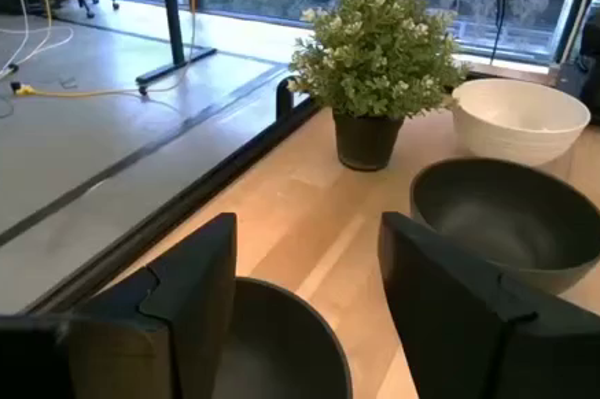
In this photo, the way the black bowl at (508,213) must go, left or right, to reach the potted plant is left.
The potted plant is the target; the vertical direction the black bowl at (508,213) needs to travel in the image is up.
